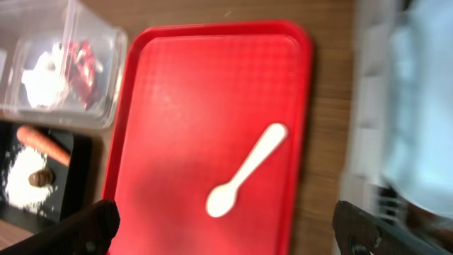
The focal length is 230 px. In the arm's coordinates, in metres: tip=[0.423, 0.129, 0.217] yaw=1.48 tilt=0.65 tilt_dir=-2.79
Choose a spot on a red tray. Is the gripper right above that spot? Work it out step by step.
Red tray: pixel (216, 83)
Going straight down, the gripper lands at: (276, 178)
Offset right in the image ≈ -0.086 m
Offset up in the image ≈ 0.138 m
Image right, in the arm's axes = (cos(yaw), sin(yaw)) = (cos(1.48), sin(1.48)) = (0.091, 0.996)
Image up, in the arm's axes = (-sin(yaw), cos(yaw)) = (-0.996, 0.091)
Move = offset right × image right + offset up × image up = -0.086 × (0.091, 0.996) + 0.138 × (-0.996, 0.091) = (-0.145, -0.073) m
New position = tip + move = (0.423, 0.129) + (-0.145, -0.073) = (0.278, 0.056) m
Distance to move = √((-0.145)² + (-0.073)²) = 0.162 m
Lined up (within 0.02 m)? 0.162 ≥ 0.02, so no
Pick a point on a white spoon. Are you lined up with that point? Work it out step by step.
White spoon: pixel (221, 201)
Going straight down, the gripper lands at: (276, 178)
Offset right in the image ≈ -0.075 m
Offset up in the image ≈ -0.033 m
Image right, in the arm's axes = (cos(yaw), sin(yaw)) = (cos(1.48), sin(1.48)) = (0.091, 0.996)
Image up, in the arm's axes = (-sin(yaw), cos(yaw)) = (-0.996, 0.091)
Move = offset right × image right + offset up × image up = -0.075 × (0.091, 0.996) + (-0.033) × (-0.996, 0.091) = (0.026, -0.078) m
New position = tip + move = (0.423, 0.129) + (0.026, -0.078) = (0.449, 0.051) m
Distance to move = √(0.026² + (-0.078)²) = 0.082 m
Lined up (within 0.02 m)? 0.082 ≥ 0.02, so no
